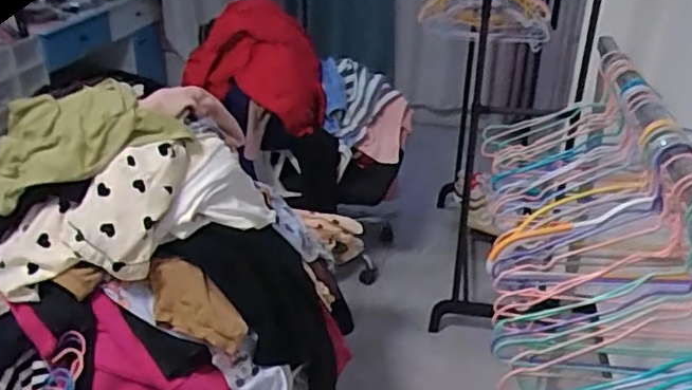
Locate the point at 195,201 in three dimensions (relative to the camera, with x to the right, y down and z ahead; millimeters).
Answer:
(-286, 12, 1236)

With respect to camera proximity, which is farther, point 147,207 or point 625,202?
point 147,207

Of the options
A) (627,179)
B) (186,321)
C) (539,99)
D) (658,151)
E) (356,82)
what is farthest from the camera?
(356,82)

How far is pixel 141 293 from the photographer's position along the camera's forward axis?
121.2 cm

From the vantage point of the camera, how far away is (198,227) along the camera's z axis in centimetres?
124.6

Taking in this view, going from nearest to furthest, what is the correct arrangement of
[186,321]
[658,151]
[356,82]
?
[658,151] < [186,321] < [356,82]

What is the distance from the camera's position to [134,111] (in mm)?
1281

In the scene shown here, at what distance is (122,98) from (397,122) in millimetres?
1598

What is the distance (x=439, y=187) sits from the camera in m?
2.851

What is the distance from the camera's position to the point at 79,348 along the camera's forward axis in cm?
117.7

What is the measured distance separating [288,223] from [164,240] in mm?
426

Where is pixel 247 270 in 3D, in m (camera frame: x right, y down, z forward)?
(-0.193, 0.147, 1.277)

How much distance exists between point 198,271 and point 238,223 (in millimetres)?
120

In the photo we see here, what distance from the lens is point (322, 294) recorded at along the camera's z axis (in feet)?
5.283

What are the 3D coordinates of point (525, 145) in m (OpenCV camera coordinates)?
(0.348, -0.096, 1.270)

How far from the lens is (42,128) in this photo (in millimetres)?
1300

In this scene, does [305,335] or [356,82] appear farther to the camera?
[356,82]

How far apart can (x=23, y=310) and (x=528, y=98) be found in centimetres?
155.0

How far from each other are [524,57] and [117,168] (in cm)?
136.0

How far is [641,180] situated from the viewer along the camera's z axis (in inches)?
33.93

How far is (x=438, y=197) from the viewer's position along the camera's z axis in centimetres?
291.7

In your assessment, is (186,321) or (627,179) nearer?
(627,179)

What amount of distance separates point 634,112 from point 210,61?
2.081 m
